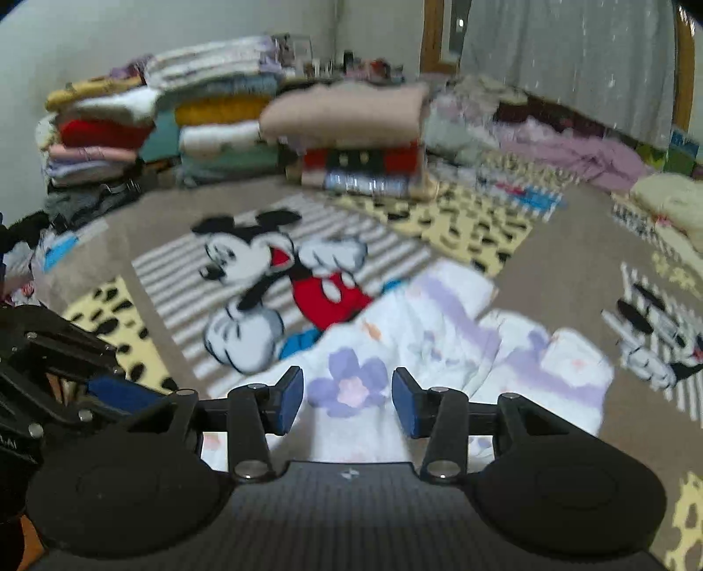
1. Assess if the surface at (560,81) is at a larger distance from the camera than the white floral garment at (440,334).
Yes.
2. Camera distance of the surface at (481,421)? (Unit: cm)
It's 8.4 centimeters away.
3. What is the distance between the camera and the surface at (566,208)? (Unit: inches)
The surface at (566,208) sits about 23.6 inches away.
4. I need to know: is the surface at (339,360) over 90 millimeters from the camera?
Yes.
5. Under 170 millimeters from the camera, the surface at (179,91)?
No.
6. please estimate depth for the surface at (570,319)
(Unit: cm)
29.6 centimeters or so.
